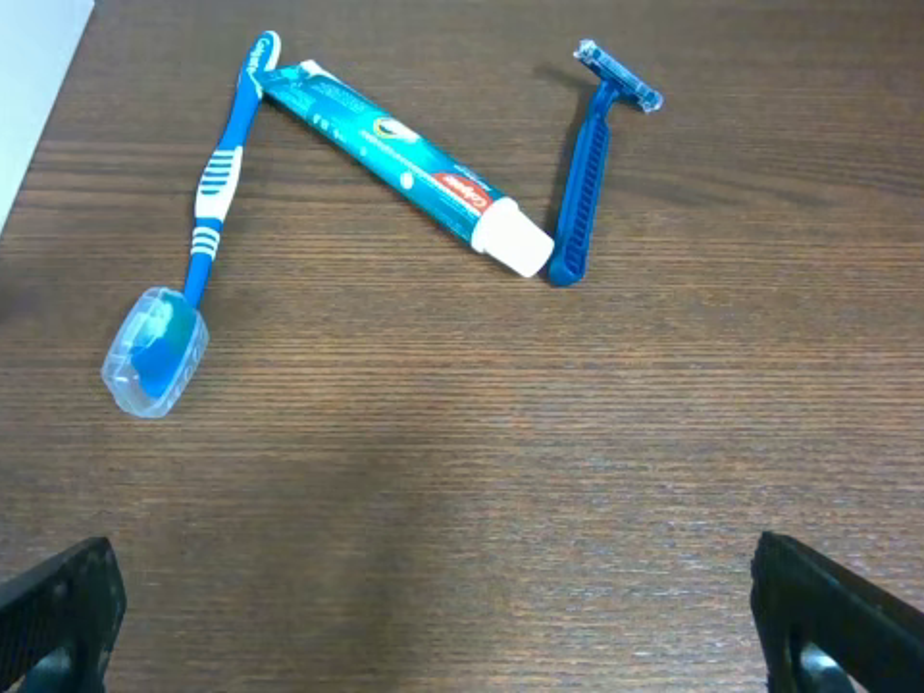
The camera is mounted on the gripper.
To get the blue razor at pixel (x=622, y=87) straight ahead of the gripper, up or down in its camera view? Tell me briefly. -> The answer is up.
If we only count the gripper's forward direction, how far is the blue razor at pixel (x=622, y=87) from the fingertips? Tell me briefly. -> Still 21.8 centimetres.
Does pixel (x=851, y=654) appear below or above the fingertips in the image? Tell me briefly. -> In the image, pixel (x=851, y=654) is below the fingertips.
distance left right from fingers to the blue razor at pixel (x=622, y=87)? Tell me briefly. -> I'd say 8.5 centimetres to the right.
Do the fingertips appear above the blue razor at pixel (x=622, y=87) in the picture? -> No.
